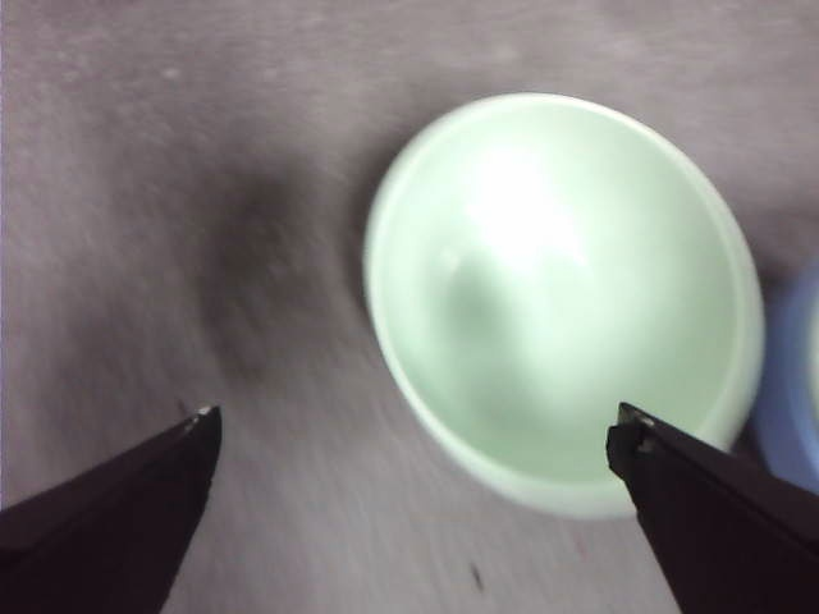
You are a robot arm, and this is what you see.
would 0.22 m of forward travel leave the gripper short of the lone green bowl @ column 550, row 280
A) No B) Yes
Answer: A
Sideways move to line up with the lone green bowl @ column 550, row 280, please.
A) right by 0.06 m B) left by 0.06 m
Answer: A
